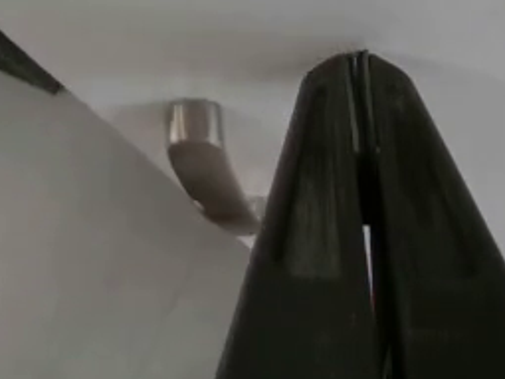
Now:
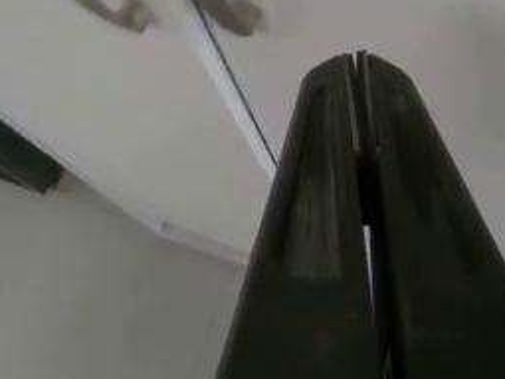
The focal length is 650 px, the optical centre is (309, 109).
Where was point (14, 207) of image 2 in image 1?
[22, 103]
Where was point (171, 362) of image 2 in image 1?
[165, 263]
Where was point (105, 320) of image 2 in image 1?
[105, 219]
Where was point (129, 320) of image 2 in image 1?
[128, 221]
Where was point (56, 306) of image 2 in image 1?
[58, 202]
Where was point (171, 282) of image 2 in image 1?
[170, 190]
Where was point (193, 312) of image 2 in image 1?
[189, 220]
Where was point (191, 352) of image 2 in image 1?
[185, 256]
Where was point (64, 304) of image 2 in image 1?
[66, 201]
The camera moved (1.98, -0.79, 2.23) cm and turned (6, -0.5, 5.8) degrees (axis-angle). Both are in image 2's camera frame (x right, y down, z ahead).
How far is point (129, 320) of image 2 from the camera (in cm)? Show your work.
Match in image 1: (128, 221)
Lens distortion: small
Corrected for the turn = (128, 221) rotated by (-6, 0.5, -5.8) degrees = (146, 310)
Shift in x = 146 - 129 = 17 px
Pixels from centre = 146 - 309 = -163 px
Depth = (focal length · move right - pixels from centre · move ahead) / shift = (650 · 1.98 - (-163) · 2.23) / 17 = (1287 - (-363.49)) / 17 = 1650.49 / 17 = 97.1 cm
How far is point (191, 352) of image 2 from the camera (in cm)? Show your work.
Match in image 1: (185, 256)
Lens distortion: small
Corrected for the turn = (185, 256) rotated by (-6, 0.5, -5.8) degrees = (207, 341)
Shift in x = 207 - 191 = 16 px
Pixels from centre = 207 - 309 = -102 px
Depth = (focal length · move right - pixels from centre · move ahead) / shift = (650 · 1.98 - (-102) · 2.23) / 16 = (1287 - (-227.46)) / 16 = 1514.46 / 16 = 94.7 cm
